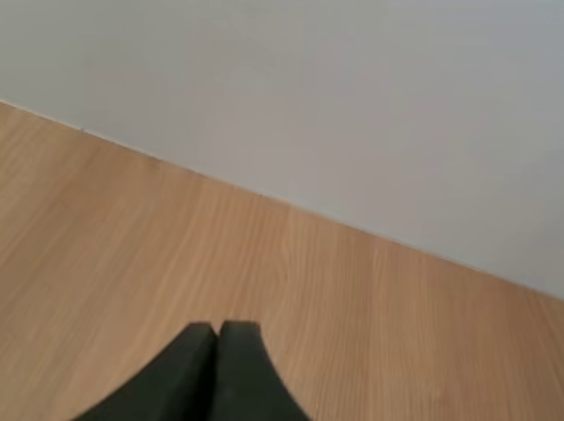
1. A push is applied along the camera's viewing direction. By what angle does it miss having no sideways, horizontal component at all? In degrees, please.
54 deg
